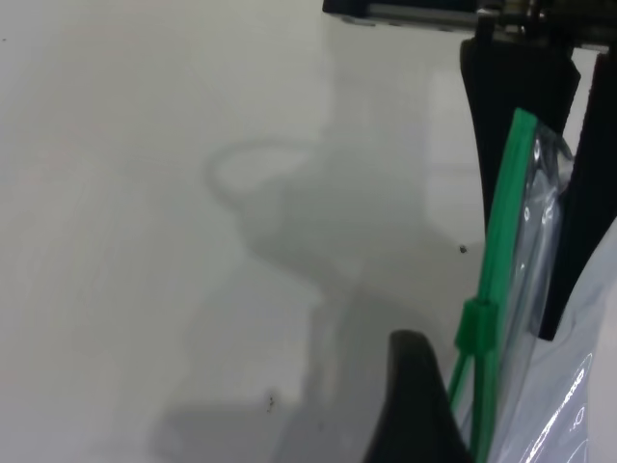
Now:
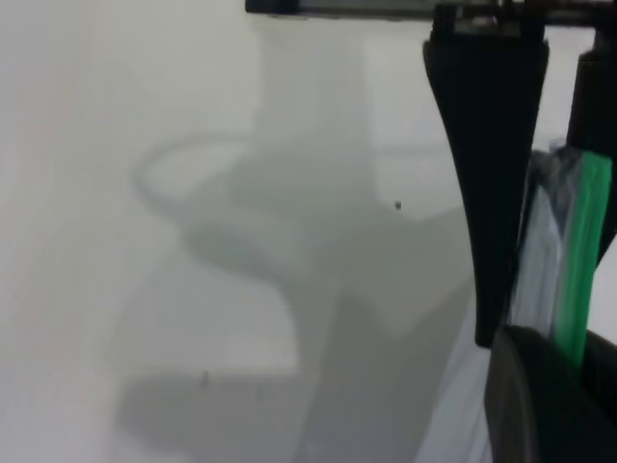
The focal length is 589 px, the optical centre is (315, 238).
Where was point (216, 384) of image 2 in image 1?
[279, 420]
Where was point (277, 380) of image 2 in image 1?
[337, 421]
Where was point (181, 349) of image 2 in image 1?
[249, 384]
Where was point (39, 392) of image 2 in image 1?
[118, 415]
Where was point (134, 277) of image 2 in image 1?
[210, 313]
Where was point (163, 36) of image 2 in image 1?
[249, 93]
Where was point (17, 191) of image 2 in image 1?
[112, 228]
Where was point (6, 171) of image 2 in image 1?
[103, 210]
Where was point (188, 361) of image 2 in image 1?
[255, 396]
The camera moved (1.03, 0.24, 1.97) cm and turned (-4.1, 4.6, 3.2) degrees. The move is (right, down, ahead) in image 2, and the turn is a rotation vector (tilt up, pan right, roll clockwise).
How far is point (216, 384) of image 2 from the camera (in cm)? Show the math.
In image 1: (279, 420)
Lens distortion: small
Corrected for the turn = (279, 420) rotated by (4.1, -4.6, -3.2) degrees = (241, 379)
Disparity in x = 241 - 216 = 25 px
Pixels from centre = 241 - 315 = -74 px
Depth = (focal length · move right - pixels from centre · move ahead) / disparity = (589 · 1.03 - (-74) · 1.97) / 25 = (606.67 - (-145.78)) / 25 = 752.45 / 25 = 30.1 cm
